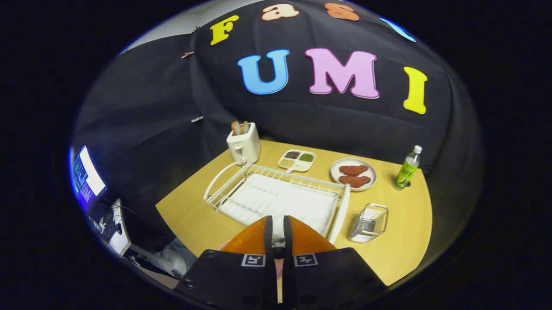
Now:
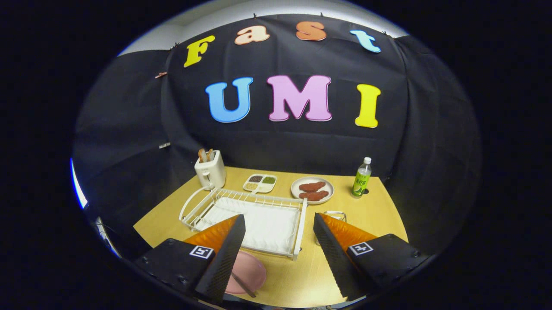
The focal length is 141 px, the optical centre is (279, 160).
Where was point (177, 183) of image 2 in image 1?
[209, 156]
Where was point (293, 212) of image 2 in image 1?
[331, 199]
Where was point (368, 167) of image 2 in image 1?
[417, 157]
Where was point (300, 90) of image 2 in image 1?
[343, 64]
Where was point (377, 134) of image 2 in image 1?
[424, 121]
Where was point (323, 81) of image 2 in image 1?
[368, 57]
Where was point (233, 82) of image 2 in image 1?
[268, 55]
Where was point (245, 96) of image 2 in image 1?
[281, 67]
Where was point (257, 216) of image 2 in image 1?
[292, 198]
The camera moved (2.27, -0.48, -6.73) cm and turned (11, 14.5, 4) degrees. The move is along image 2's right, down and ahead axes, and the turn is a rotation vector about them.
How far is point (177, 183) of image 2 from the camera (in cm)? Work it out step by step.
In image 1: (209, 156)
Lens distortion: too large to triangulate
Depth by eye ≈ 97.1 cm
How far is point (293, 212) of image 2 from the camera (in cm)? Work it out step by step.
In image 1: (331, 199)
Lens distortion: too large to triangulate
Depth by eye ≈ 50.7 cm
